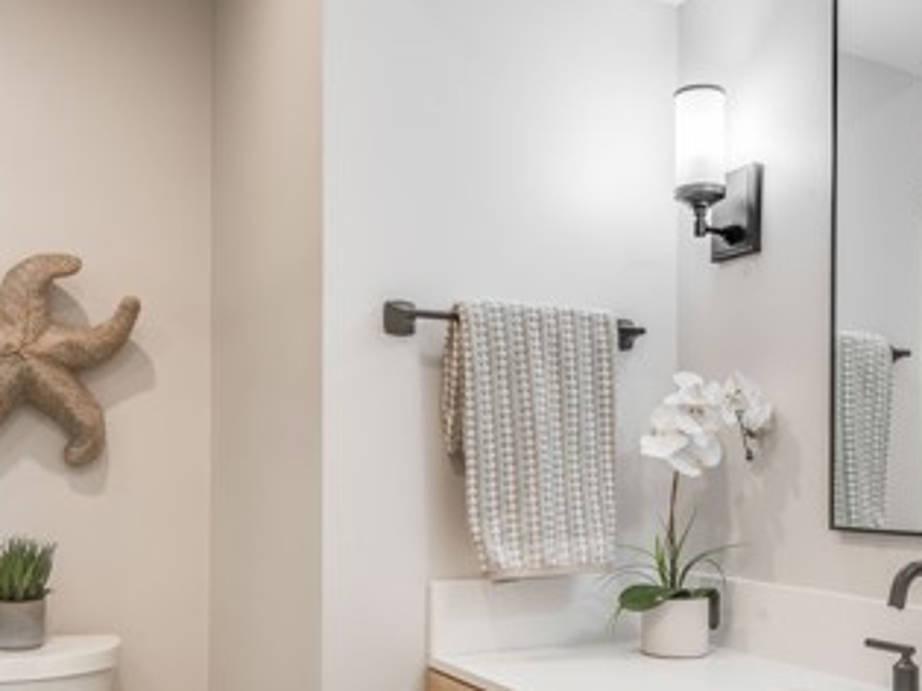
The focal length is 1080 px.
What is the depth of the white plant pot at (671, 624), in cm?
196.1
